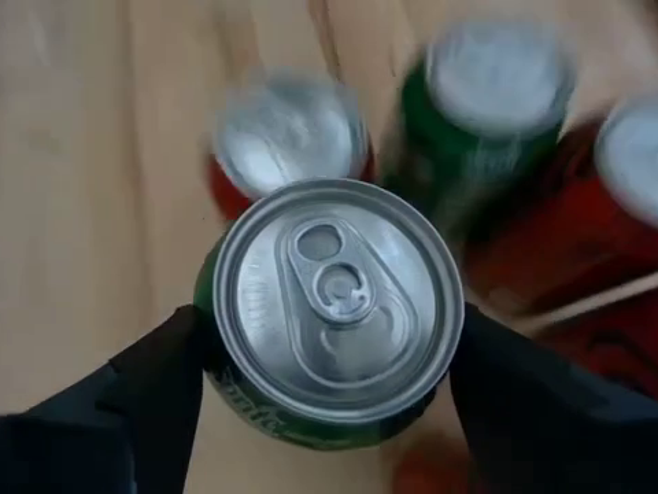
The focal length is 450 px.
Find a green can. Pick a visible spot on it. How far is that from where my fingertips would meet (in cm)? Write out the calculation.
Where the fingertips would meet: pixel (318, 325), depth ≈ 10.9 cm
Green can: pixel (487, 88), depth ≈ 15.9 cm
Ahead = object depth - fingertip depth = 15.9 - 10.9 = 5.0 cm
Right of the fingertips ≈ 6.6 cm
Down from the fingertips ≈ -7.6 cm
Distance = sqrt(ahead^2 + right^2 + down^2) = sqrt(5.0^2 + 6.6^2 + (-7.6)^2) = 11.2 cm
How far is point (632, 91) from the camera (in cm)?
30.0
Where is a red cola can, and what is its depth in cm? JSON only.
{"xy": [640, 342], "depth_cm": 15.6}
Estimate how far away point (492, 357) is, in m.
0.080
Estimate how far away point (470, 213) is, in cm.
19.6
